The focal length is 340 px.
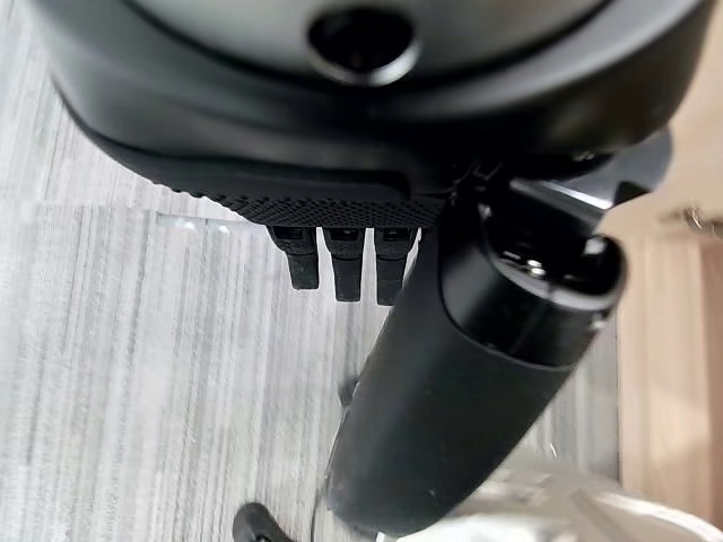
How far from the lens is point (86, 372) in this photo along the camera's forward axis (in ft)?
1.691

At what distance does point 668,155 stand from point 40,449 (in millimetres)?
755

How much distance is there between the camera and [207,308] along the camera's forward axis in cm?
54.0

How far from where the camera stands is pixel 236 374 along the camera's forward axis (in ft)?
1.767

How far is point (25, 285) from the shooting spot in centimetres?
51.5

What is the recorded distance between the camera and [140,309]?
0.528m

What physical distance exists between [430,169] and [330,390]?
1.742ft

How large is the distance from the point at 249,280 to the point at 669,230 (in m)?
0.648

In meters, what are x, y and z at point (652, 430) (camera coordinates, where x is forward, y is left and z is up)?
(0.516, -0.417, -0.222)

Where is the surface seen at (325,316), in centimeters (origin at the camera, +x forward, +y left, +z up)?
(56.0, 8.4, -5.4)

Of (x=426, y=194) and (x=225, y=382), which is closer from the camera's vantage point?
(x=426, y=194)

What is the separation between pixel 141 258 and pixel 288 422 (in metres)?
0.344

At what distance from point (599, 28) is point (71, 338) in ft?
2.264

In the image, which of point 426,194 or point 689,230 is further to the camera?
point 689,230

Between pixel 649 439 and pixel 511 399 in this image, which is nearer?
pixel 511 399

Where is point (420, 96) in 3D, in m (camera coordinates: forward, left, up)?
(0.052, -0.007, 0.029)

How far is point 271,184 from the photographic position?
66 mm

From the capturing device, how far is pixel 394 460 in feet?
0.329

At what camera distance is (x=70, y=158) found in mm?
537

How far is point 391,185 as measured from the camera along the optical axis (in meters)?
0.065

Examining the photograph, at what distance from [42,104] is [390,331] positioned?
0.762 m
